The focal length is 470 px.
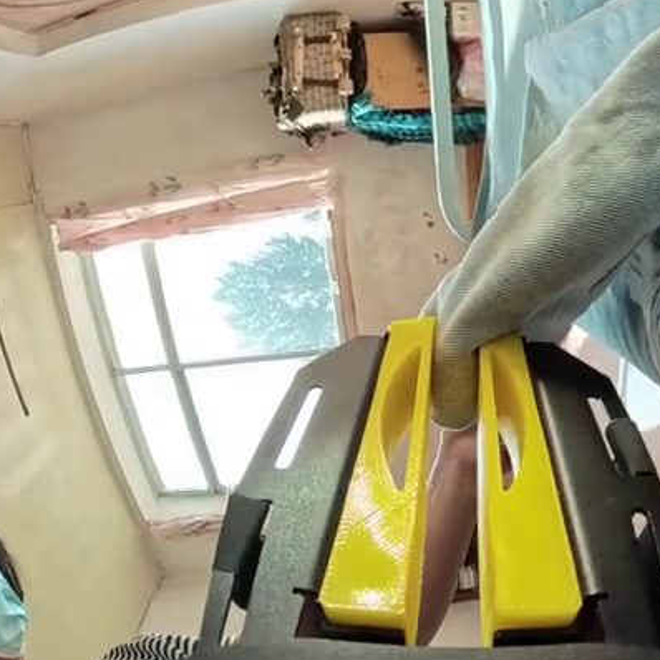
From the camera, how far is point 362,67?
3.018 m

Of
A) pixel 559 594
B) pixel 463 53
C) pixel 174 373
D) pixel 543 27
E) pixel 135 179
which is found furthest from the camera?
pixel 174 373

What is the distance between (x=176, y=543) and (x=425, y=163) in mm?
5402

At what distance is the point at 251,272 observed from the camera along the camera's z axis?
479.2 cm

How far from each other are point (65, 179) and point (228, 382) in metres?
2.761

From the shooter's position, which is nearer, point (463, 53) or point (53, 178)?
point (463, 53)

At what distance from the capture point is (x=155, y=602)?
17.311 feet

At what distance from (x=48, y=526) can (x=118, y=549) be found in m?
1.225

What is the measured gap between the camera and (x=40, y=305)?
174.82 inches

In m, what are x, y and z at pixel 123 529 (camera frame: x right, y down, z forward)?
(-2.584, 2.318, 5.180)

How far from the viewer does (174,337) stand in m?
5.182

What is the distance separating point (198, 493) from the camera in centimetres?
604.5

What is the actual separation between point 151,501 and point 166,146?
428.0cm

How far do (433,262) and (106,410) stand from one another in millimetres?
4022

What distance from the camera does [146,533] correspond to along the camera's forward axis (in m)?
5.629

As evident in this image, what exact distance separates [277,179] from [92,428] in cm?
339.6

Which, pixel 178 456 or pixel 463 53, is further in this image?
pixel 178 456

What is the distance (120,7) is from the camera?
2.466 metres

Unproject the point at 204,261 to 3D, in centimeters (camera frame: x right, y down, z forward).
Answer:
(-130.4, -69.5, 478.9)

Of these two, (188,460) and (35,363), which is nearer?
(35,363)

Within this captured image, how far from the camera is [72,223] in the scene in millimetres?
4309

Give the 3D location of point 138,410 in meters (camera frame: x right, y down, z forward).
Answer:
(-2.388, 0.953, 5.592)

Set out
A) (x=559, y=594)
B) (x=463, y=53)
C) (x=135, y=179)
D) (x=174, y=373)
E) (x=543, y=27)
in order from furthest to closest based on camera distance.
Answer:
(x=174, y=373) → (x=135, y=179) → (x=463, y=53) → (x=543, y=27) → (x=559, y=594)
